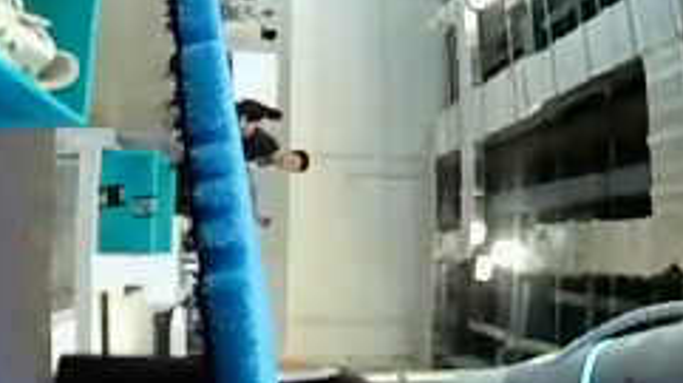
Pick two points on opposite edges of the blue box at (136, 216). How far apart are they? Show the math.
Actual span ≈ 27.5 cm
Opposite edges: (136, 151), (136, 253)
Span in the image = 253 - 151 = 102 px
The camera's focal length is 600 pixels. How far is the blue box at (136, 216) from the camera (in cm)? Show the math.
Distance from the camera = focal length × actual span / span in the image = 600 × 27.5 / 102 = 161.8 cm
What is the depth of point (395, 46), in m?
8.67
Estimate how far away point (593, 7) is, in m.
6.69
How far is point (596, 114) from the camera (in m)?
6.80
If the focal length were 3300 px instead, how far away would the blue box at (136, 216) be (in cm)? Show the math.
Distance from the camera = focal length × actual span / span in the image = 3300 × 27.5 / 102 = 889.7 cm
